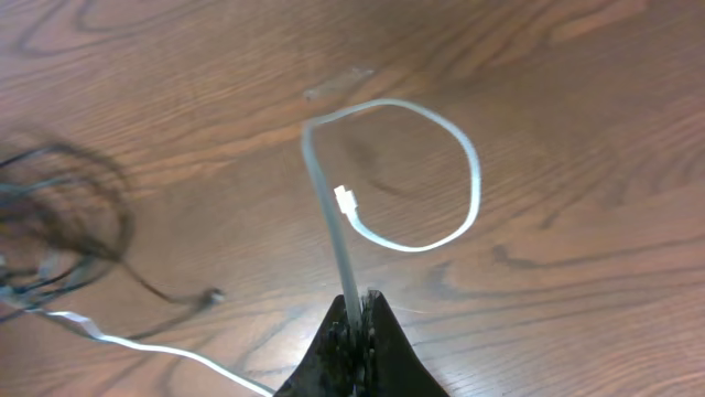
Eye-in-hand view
In this picture, how far from the camera is the spot at (501,235)? -> 369 mm
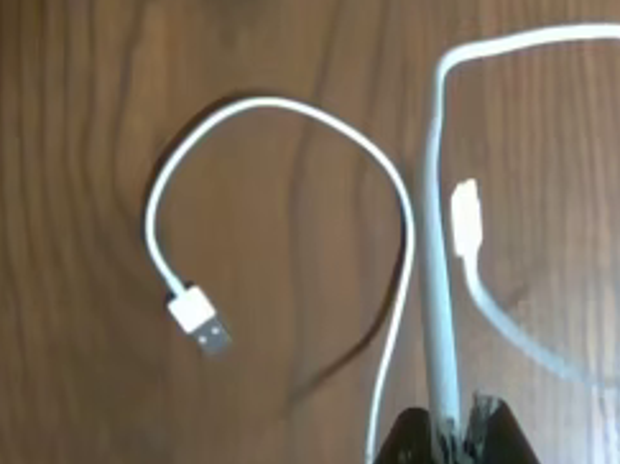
In this picture, how far from the camera is the spot at (330,161)? -> 334 mm
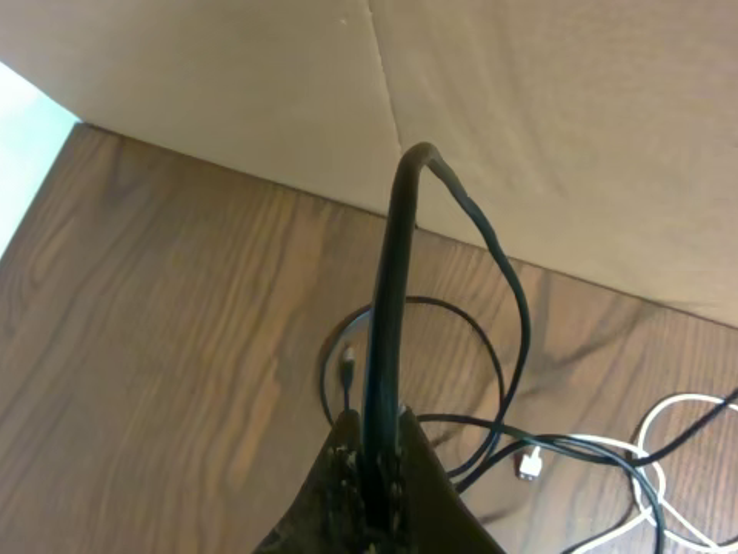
In this picture, how far from the camera is the spot at (429,300)? -> 445 mm
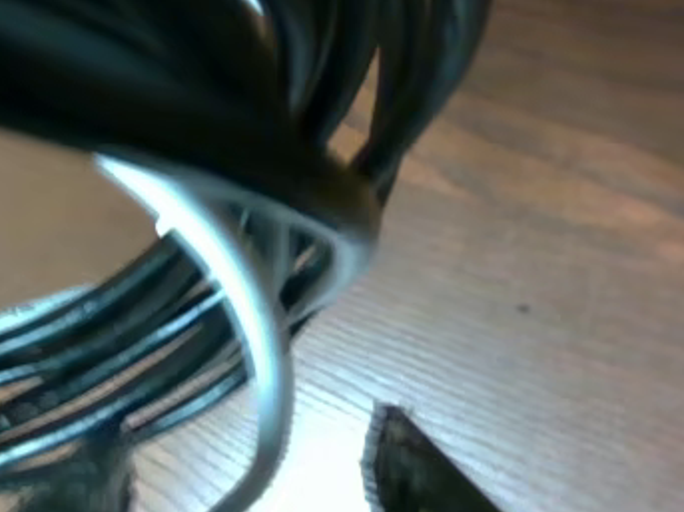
In this picture, how far from the camera is the spot at (677,443)? -> 223 mm
